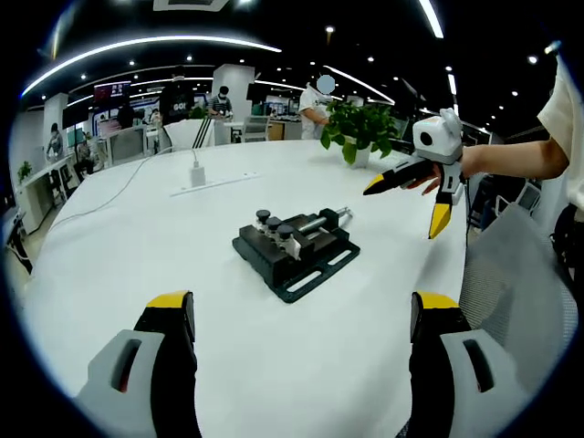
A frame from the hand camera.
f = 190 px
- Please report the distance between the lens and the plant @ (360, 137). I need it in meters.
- about 0.709 m
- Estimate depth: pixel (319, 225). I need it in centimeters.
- about 28.8 cm
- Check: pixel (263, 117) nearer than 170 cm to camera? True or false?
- false
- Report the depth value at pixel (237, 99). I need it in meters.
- about 4.621 m
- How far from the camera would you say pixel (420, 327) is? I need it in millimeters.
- about 74 mm
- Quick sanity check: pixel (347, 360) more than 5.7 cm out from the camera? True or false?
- true
